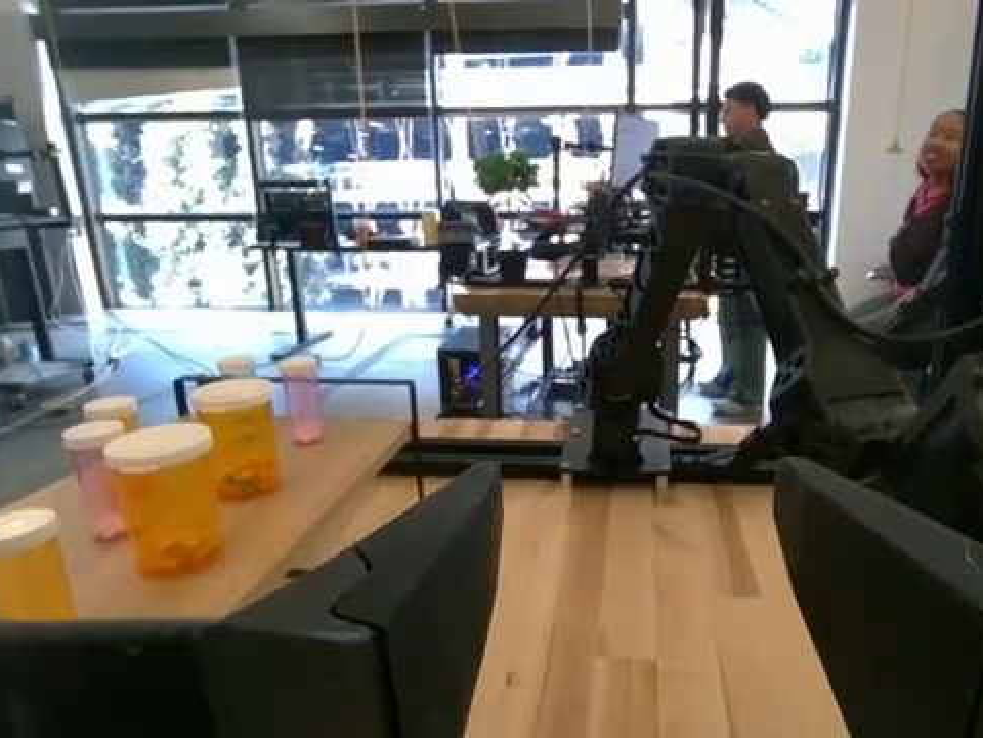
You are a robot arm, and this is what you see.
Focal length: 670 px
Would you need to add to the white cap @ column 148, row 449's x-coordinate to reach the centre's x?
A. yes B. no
A.

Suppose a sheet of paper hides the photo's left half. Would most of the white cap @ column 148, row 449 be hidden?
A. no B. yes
B.

